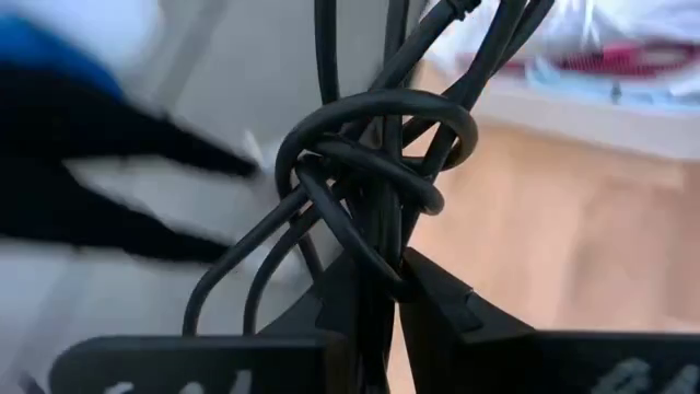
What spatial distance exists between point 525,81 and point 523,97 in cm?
1.2

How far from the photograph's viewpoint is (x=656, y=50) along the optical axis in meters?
0.233

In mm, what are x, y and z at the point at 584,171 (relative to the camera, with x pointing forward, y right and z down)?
(241, 163, -19)

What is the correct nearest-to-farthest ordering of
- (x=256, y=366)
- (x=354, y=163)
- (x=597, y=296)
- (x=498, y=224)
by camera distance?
(x=256, y=366) → (x=354, y=163) → (x=597, y=296) → (x=498, y=224)

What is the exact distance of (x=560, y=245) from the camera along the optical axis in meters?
0.233

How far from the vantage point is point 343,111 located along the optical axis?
83mm

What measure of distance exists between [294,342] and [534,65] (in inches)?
11.60

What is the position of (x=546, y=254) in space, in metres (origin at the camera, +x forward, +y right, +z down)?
(0.234, 0.132, 0.037)

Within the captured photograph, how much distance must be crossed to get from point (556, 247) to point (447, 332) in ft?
0.679

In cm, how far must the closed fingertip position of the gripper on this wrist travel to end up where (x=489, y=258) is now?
16.6

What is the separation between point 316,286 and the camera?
7.7 cm

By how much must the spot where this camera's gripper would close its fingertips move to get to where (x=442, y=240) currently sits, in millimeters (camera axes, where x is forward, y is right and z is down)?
(156, 60, 12)

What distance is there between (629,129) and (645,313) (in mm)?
119

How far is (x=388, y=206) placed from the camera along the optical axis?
9.0 centimetres

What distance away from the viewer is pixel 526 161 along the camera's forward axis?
259 millimetres

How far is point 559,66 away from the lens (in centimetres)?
25.7

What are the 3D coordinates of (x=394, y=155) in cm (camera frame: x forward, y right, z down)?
(8.9, 1.2, -1.1)

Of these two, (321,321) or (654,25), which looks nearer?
(321,321)

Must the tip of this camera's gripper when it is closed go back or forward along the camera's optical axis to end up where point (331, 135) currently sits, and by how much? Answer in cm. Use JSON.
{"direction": "back", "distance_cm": 2.1}

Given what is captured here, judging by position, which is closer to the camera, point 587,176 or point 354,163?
point 354,163

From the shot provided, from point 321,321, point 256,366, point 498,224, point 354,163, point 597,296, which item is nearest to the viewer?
point 256,366

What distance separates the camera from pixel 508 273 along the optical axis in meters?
0.240

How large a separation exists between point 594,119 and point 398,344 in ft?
0.684

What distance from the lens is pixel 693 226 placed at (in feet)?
0.684

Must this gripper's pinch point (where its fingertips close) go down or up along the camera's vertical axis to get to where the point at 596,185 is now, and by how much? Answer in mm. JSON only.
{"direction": "up", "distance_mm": 28}

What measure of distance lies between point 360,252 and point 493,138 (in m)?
0.228
